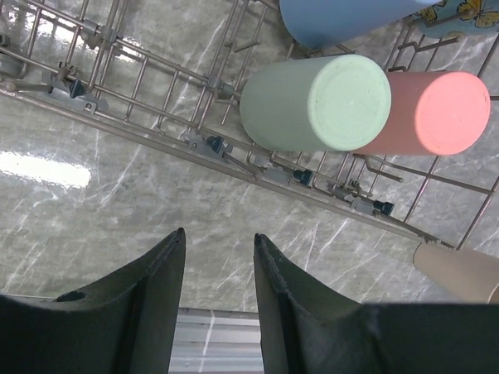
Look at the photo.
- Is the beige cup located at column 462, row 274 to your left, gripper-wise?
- No.
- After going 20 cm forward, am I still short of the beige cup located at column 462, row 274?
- No.
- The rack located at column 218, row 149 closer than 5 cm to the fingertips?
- No.
